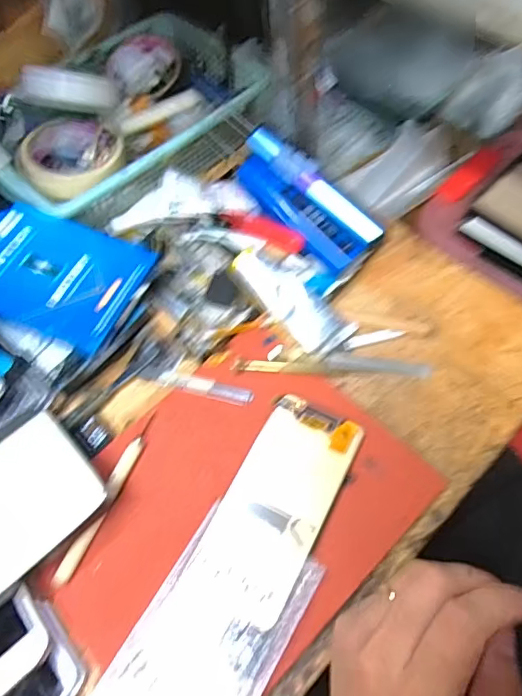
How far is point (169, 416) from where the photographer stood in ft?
1.298

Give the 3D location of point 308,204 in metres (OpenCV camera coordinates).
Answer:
(0.042, -0.127, 0.433)

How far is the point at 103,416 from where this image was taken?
1.329 ft

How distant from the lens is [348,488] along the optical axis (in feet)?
1.175

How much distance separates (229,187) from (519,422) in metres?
0.328

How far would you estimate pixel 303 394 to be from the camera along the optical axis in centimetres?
39.6

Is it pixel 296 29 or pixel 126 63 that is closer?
pixel 296 29

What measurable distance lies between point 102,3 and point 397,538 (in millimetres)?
557

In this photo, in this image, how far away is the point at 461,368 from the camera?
40.2 centimetres

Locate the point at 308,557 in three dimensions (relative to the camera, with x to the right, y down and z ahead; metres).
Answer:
(0.032, 0.143, 0.334)

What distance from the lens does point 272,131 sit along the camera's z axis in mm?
449

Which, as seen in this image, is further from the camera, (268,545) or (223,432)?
(223,432)

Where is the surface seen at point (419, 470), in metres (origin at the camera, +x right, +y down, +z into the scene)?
(0.118, 0.091, 0.366)

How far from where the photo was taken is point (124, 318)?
1.294 ft

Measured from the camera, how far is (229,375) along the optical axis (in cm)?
40.7

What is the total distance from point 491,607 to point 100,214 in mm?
423

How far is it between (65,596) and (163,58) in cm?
53.0

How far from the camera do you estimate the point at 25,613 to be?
12.31 inches

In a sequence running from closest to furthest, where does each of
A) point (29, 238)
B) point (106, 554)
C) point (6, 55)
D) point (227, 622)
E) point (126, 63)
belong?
point (227, 622), point (106, 554), point (29, 238), point (6, 55), point (126, 63)

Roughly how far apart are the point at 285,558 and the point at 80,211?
332 millimetres

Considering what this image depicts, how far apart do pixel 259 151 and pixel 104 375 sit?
9.67 inches

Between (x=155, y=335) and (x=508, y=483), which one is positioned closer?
(x=155, y=335)

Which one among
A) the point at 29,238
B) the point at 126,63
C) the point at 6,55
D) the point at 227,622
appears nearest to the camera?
the point at 227,622
